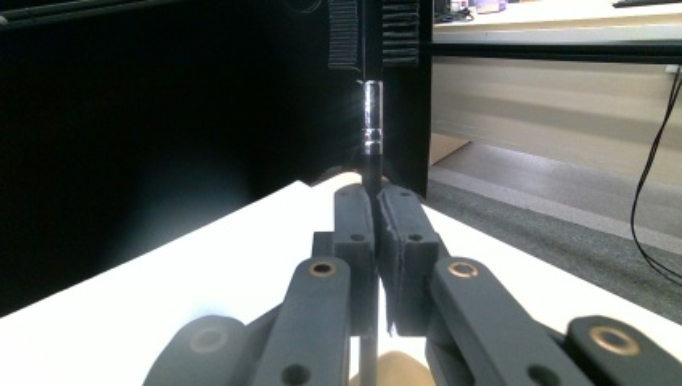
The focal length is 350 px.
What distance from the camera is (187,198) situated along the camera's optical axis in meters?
1.164

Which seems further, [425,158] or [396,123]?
[425,158]

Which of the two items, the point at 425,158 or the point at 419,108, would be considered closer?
the point at 419,108

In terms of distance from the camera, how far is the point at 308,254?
1.375 ft

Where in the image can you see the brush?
[370,121]

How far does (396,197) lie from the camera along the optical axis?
97 mm

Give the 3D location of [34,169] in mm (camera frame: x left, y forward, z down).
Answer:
(814, 923, -62)

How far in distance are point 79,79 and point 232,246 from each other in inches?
31.41

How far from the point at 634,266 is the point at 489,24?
3.027 feet

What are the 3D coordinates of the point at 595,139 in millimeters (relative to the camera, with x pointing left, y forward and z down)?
(-845, 1140, -178)

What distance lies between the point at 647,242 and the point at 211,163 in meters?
1.492

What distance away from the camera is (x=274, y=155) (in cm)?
129.9

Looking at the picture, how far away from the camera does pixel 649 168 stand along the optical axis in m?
1.006

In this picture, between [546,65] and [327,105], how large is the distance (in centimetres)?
77.2

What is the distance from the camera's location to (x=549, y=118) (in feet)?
4.019

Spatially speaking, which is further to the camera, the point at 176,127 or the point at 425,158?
the point at 425,158

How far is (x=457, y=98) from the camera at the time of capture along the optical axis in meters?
1.483

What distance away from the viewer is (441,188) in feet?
5.471
